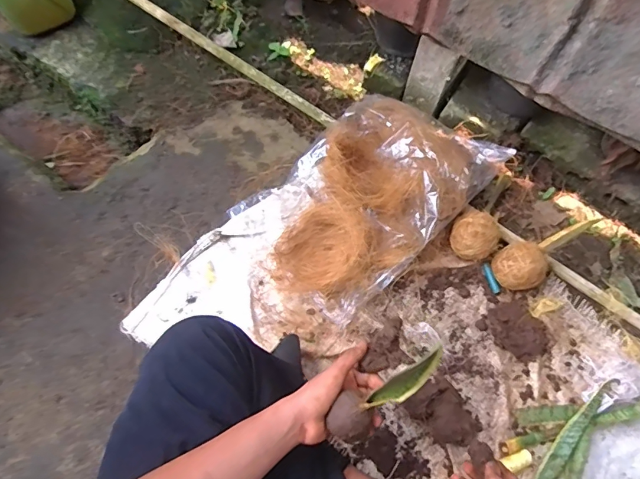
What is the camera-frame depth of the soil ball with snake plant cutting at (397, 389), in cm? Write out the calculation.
Edges: (336, 438), (439, 345)
Real size parallel to the image plane ≈ 14.5 cm
Size in pixels = sqrt((439 - 336)^2 + (438 - 345)^2) = 139 px
Focal length ≈ 440 px
Distance = focal length * real size / size in pixels = 440 * 14.5 / 139 = 45.9 cm
